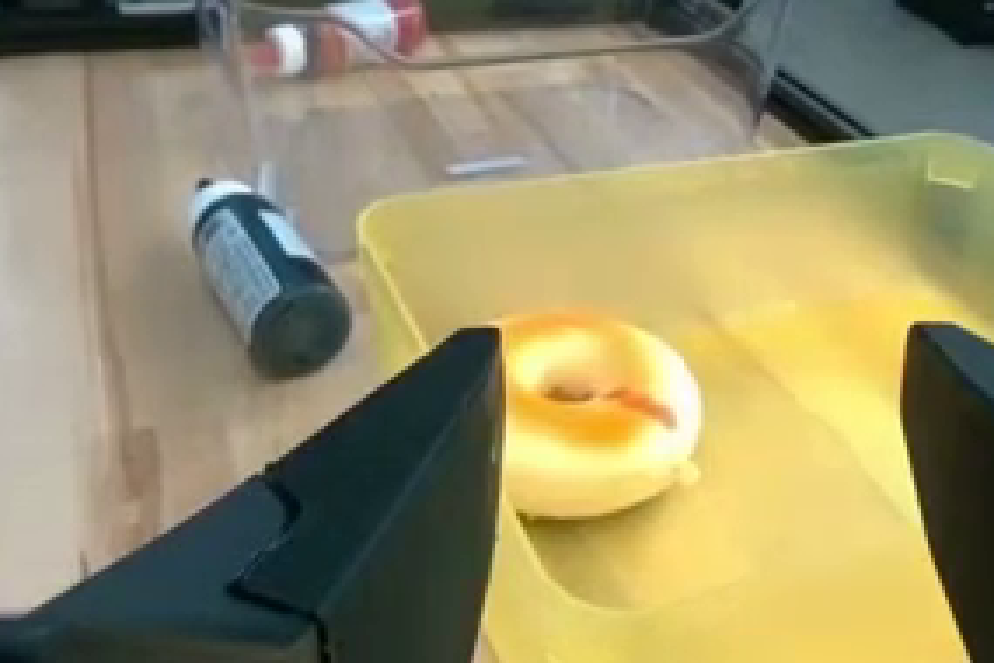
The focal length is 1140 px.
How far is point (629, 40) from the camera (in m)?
0.737
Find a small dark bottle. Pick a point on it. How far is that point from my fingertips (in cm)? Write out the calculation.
Where the fingertips would meet: at (734, 388), depth ~ 10.9 cm
Small dark bottle: at (266, 277), depth ~ 38.1 cm
Forward = object depth - fingertip depth = 38.1 - 10.9 = 27.2 cm
Right of the fingertips ~ -13.0 cm
Down from the fingertips ~ 0.9 cm
Total distance = sqrt(forward**2 + right**2 + down**2) = sqrt(27.2**2 + (-13.0)**2 + 0.9**2) = 30.2 cm
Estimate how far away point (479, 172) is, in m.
0.540
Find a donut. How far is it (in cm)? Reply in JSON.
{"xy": [601, 389], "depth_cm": 35.7}
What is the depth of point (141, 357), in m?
0.387
